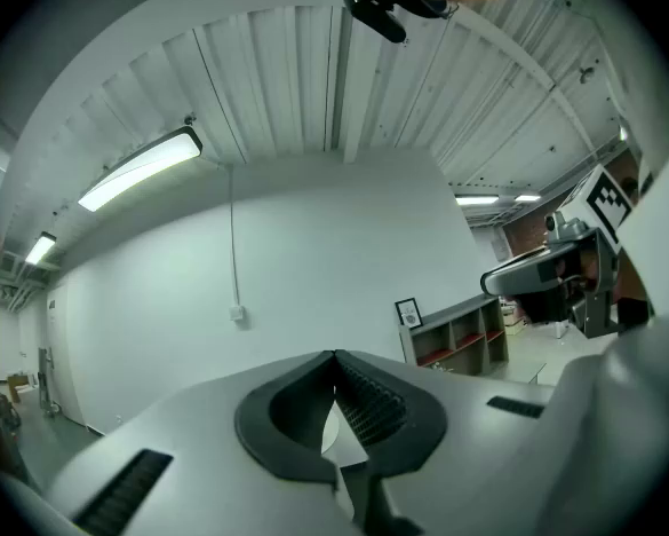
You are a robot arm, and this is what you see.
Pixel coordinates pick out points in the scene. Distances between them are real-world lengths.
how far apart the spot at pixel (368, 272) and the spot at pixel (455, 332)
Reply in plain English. Close to 2.7 ft.
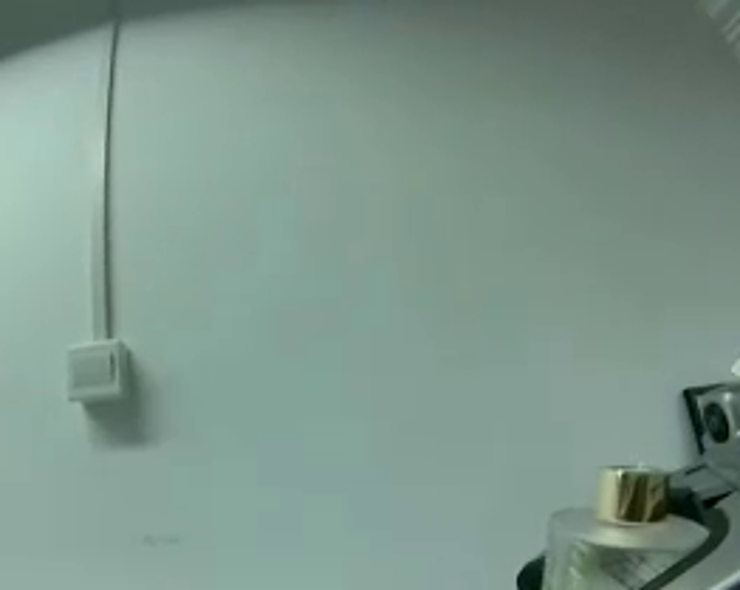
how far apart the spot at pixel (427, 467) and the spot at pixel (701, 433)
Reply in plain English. Close to 1.8 ft.
